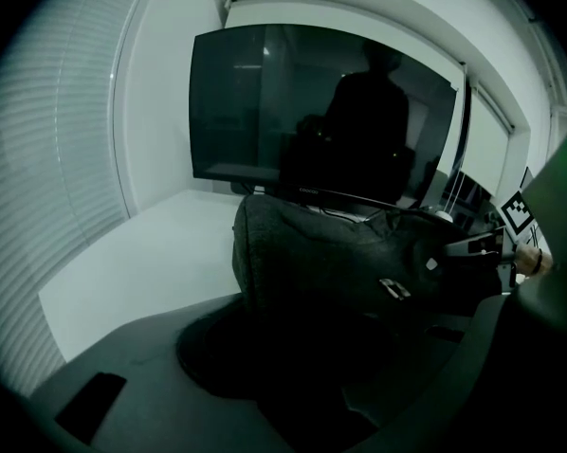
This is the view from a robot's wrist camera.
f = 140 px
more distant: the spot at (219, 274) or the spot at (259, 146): spot at (259, 146)
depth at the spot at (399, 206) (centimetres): 31.0
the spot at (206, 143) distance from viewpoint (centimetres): 28.5
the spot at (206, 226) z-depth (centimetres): 33.7
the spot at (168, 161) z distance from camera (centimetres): 41.4
